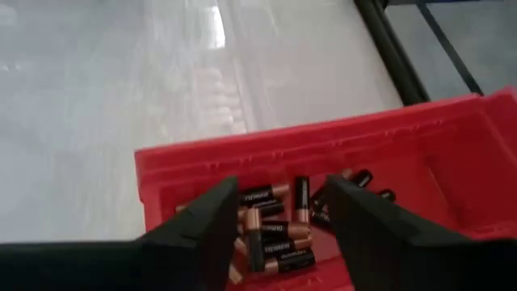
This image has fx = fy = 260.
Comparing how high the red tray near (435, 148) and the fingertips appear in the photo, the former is higher.
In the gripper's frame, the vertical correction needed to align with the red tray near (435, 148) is 0.044 m down.
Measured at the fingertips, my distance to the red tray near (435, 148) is 0.239 m.
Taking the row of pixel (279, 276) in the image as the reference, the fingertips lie above it.
